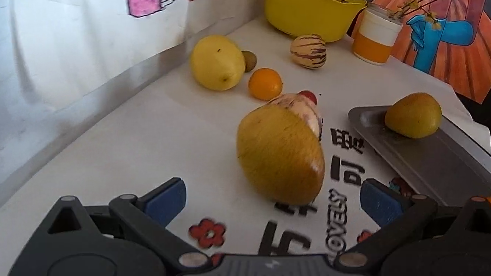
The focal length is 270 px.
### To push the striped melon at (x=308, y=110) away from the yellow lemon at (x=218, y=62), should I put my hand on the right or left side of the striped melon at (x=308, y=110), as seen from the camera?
left

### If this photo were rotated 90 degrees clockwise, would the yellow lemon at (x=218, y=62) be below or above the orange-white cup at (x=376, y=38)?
above

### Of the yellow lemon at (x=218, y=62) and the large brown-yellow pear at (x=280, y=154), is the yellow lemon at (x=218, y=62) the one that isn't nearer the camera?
yes

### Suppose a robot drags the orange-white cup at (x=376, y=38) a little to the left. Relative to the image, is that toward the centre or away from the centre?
toward the centre

